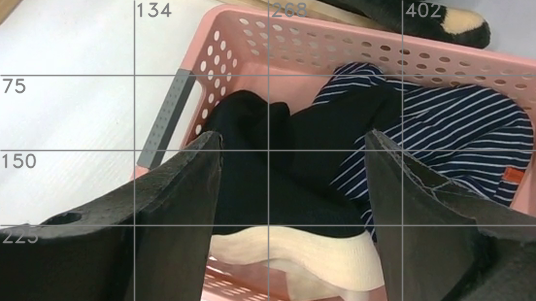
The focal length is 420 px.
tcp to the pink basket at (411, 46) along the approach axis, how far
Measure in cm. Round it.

14 cm

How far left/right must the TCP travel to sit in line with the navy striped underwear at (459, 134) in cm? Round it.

right by 13 cm

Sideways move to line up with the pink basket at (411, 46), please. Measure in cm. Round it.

right by 9 cm

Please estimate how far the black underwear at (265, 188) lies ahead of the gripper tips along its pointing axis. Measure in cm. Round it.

4 cm

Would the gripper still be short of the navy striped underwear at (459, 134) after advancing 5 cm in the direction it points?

yep

